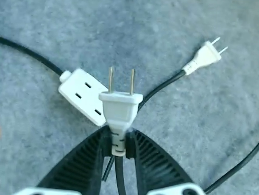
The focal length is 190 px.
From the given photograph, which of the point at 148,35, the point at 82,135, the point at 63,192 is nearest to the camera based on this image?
the point at 63,192

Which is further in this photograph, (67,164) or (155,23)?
(155,23)

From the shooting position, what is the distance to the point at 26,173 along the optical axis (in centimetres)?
16.5

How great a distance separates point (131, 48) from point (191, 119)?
3.66 inches

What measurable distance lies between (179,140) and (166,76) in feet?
0.209

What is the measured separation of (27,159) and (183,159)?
0.142 metres

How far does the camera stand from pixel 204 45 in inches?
7.64

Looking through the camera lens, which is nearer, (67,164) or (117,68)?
(67,164)

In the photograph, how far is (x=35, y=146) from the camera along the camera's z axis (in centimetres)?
16.9

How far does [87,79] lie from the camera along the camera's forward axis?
16.5 cm

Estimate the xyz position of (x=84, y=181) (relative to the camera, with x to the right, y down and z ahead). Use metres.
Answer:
(-0.019, 0.036, 0.083)

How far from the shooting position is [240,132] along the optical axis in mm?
197

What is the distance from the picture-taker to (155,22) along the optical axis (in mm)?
199

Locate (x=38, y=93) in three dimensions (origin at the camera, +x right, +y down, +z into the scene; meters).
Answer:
(-0.083, -0.004, 0.176)

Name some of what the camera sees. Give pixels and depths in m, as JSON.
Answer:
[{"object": "outlet socket", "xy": [83, 98], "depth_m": 0.162}]

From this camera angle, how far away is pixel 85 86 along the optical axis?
0.163 meters

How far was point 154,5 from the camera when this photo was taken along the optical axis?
7.93 inches

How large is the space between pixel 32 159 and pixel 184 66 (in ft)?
0.547
